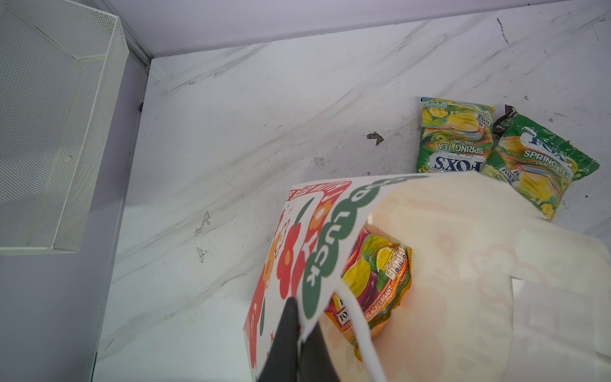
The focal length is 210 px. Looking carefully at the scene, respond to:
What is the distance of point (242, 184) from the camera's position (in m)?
0.432

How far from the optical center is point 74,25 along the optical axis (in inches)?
12.76

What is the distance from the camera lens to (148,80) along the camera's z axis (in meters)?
0.537

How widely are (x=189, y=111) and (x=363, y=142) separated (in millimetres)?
395

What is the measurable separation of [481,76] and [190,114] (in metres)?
0.632

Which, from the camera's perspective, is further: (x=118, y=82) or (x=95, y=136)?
(x=118, y=82)

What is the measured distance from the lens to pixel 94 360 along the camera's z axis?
37.2 centimetres

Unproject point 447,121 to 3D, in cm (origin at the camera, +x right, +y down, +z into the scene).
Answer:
(26.7, -11.2, 38.9)

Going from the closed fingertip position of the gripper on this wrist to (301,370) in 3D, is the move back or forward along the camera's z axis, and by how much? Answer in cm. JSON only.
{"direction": "back", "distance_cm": 3.3}

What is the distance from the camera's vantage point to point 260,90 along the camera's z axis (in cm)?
49.2

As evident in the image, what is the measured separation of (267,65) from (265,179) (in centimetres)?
26.9

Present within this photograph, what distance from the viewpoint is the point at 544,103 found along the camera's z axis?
415 mm

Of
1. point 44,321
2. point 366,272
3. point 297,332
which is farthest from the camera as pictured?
point 44,321

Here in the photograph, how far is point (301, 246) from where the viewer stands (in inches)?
4.21

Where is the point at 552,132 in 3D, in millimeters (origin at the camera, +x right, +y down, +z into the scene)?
(467, -95, 398)

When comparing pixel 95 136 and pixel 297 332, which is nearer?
pixel 297 332

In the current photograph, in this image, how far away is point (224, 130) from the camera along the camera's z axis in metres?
0.472

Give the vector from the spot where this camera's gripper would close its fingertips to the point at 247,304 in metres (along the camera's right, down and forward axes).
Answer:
(-0.091, 0.137, 0.276)

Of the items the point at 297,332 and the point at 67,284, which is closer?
the point at 297,332

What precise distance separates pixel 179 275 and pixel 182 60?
0.483 meters

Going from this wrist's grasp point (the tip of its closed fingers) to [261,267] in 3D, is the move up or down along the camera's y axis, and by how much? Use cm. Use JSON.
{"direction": "down", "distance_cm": 8.2}

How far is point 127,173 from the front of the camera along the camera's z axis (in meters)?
0.473

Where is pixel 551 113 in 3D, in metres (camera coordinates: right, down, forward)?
(0.477, -0.131, 0.408)

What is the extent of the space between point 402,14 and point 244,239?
23.20 inches

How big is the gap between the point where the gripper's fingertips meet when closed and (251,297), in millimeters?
317

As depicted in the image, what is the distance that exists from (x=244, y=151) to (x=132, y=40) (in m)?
0.405

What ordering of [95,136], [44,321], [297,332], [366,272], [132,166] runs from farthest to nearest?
[132,166] → [44,321] → [95,136] → [366,272] → [297,332]
